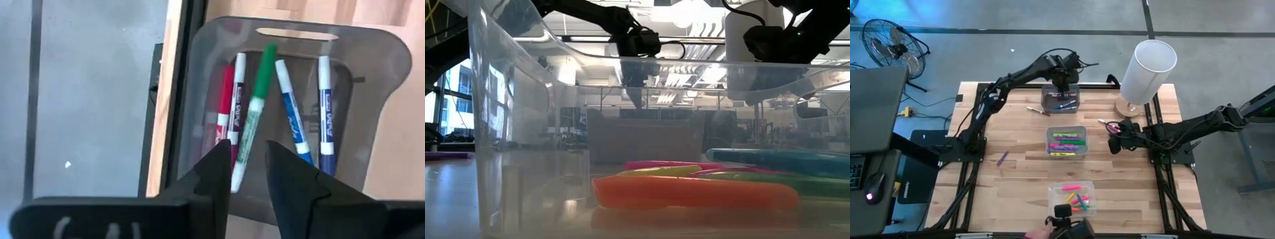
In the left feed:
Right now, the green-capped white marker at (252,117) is 113 millimetres from the gripper tips.
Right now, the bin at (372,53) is 163 millimetres from the gripper tips.
